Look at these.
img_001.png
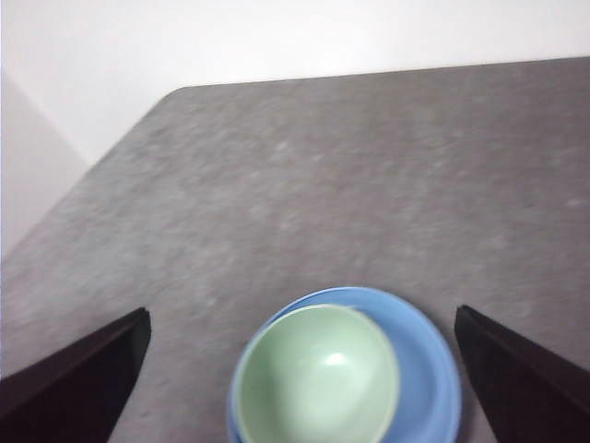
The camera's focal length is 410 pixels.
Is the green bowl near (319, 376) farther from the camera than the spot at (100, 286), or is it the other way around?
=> The spot at (100, 286).
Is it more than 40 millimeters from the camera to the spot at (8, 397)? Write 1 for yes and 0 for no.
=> 1
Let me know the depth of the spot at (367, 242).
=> 486 millimeters.
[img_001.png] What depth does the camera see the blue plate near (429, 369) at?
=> 361 millimeters.
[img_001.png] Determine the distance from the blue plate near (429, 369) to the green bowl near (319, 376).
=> 100 millimeters.
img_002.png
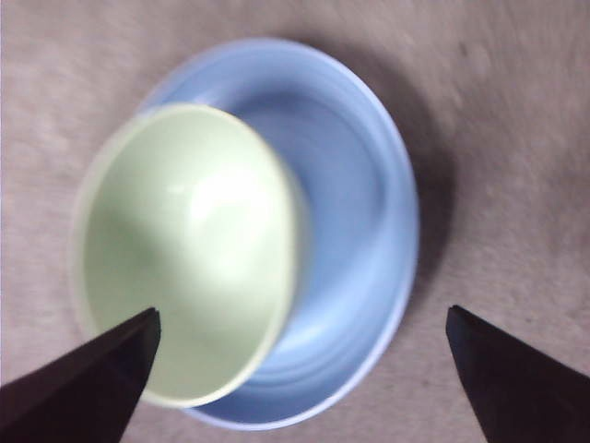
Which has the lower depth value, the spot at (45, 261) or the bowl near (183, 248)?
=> The bowl near (183, 248).
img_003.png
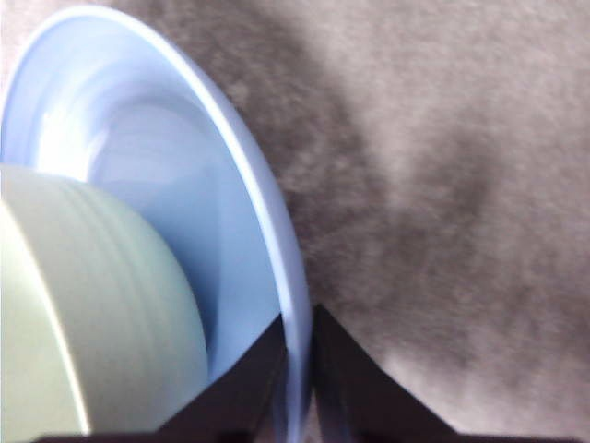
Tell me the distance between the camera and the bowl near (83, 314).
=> 95 millimeters.
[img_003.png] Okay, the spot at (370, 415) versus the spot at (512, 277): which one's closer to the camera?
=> The spot at (370, 415).
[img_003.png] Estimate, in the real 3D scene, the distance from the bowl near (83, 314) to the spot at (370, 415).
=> 67 millimeters.
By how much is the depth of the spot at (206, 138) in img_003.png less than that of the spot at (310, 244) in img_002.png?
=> 84 millimeters.
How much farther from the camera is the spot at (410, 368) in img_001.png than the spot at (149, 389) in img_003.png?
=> 272 millimeters.
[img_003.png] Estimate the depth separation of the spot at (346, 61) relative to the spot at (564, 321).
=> 21 millimeters.
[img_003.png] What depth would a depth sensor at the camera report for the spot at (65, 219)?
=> 107 millimeters.
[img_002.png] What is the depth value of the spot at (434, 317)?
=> 194 millimeters.
